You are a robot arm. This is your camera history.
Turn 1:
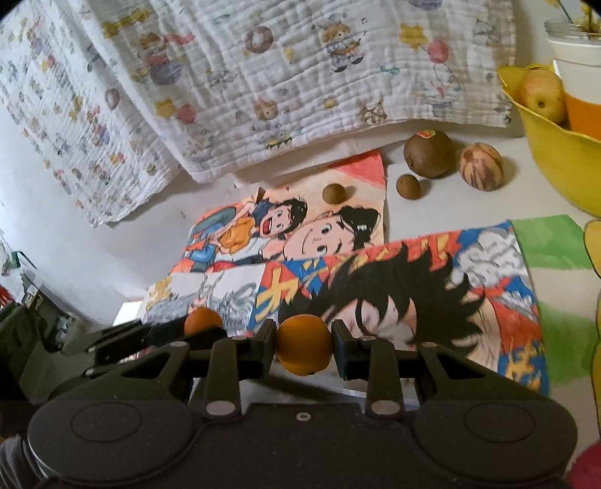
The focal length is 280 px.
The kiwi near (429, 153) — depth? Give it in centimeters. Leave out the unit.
27.1

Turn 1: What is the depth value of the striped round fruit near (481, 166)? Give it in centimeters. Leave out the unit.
22.2

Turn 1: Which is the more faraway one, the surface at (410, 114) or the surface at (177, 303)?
surface at (177, 303)

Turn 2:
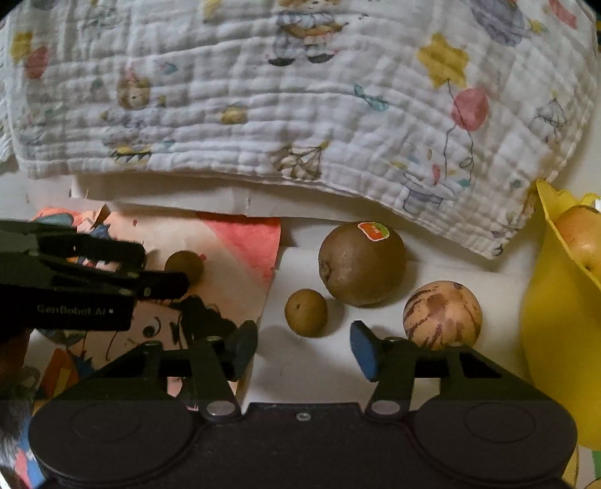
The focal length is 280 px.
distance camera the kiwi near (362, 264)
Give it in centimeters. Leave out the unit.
17.1

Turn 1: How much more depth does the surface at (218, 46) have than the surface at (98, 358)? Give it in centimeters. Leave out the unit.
8.4

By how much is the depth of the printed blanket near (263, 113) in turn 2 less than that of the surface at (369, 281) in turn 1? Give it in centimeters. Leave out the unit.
9.7

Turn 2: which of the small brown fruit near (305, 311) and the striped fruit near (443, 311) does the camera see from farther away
small brown fruit

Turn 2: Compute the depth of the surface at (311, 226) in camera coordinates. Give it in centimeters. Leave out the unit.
22.5

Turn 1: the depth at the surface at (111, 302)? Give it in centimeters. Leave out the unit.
134.3

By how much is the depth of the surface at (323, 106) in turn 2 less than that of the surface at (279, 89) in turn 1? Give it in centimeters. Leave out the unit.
14.5

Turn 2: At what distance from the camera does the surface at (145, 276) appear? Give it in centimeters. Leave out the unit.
15.2

